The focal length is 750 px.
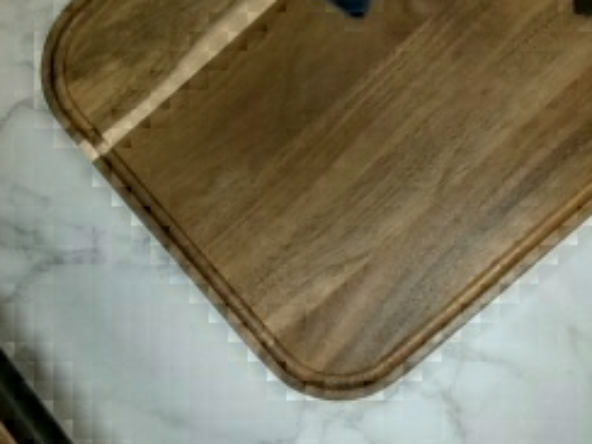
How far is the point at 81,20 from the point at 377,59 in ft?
0.630

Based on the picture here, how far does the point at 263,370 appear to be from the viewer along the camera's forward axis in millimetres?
466

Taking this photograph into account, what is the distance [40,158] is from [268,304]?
0.584 feet

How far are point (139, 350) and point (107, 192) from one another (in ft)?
0.335

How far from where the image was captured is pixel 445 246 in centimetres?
44.1

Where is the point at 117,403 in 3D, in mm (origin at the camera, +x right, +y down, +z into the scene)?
(-111, 113, 477)

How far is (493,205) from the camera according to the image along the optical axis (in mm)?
439

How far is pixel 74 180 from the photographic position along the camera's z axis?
48.8cm

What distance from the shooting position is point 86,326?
0.482 m

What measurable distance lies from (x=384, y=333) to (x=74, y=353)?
19.7 centimetres

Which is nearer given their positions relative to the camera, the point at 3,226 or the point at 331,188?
the point at 331,188

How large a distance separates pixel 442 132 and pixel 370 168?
0.049m

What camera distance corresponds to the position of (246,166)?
46.0cm

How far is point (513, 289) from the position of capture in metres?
0.449

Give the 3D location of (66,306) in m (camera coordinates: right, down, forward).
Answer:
(-0.145, 0.054, 0.485)

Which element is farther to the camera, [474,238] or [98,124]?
[98,124]

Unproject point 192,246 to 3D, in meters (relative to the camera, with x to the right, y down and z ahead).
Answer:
(-0.063, 0.015, 0.464)

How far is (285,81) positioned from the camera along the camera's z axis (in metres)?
0.459

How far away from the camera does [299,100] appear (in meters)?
0.457

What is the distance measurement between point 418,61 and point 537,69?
0.071m
